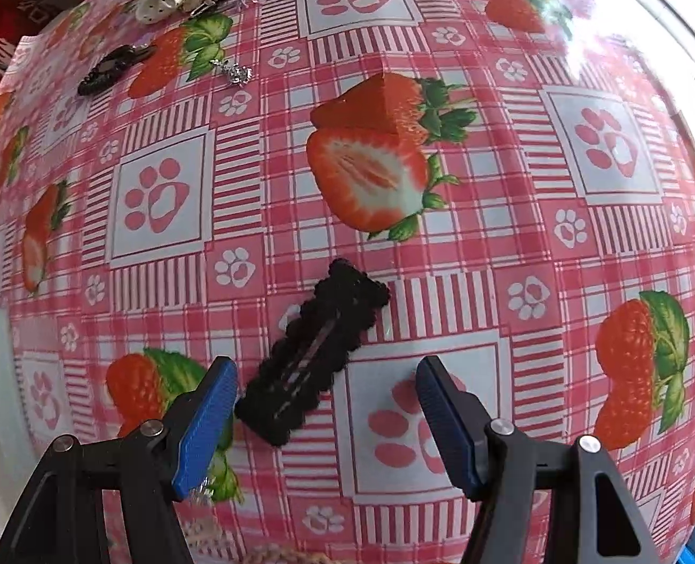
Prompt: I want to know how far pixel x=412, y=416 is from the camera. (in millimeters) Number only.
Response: 125

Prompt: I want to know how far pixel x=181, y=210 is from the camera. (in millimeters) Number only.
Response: 150

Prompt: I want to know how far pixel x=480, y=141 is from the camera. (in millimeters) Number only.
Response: 136

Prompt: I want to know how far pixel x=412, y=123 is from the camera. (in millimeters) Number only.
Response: 140

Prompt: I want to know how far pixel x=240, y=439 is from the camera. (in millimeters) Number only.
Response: 133

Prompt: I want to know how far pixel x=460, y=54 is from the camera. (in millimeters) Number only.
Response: 143

